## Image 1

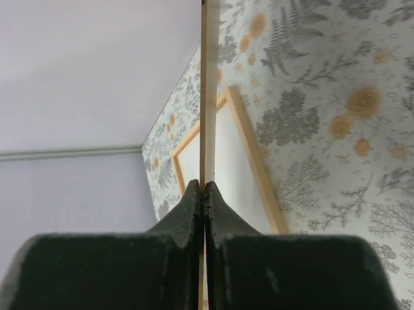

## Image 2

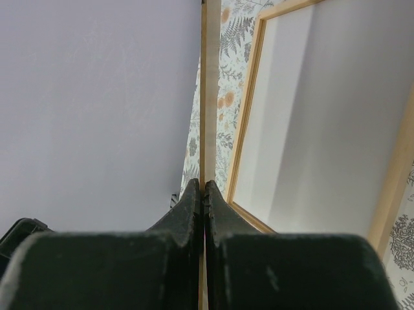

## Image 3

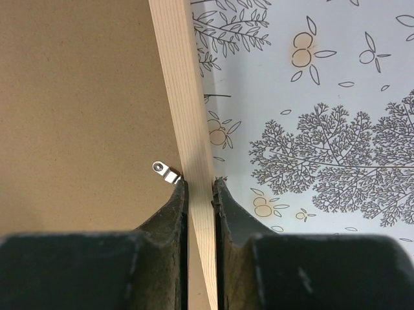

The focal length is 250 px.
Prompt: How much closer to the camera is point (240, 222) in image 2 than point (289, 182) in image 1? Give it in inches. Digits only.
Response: 12.8

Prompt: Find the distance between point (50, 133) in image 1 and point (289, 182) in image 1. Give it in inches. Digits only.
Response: 30.8

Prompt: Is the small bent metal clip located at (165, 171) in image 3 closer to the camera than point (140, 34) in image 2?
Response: Yes

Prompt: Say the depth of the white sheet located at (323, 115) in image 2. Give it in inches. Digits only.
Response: 15.5

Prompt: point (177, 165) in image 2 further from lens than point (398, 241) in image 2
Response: Yes

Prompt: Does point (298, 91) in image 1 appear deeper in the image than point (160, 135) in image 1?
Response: No

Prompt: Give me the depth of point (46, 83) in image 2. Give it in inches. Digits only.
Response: 27.4

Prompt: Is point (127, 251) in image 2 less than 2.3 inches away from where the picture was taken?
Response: Yes

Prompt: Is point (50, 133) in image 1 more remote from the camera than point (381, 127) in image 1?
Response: Yes

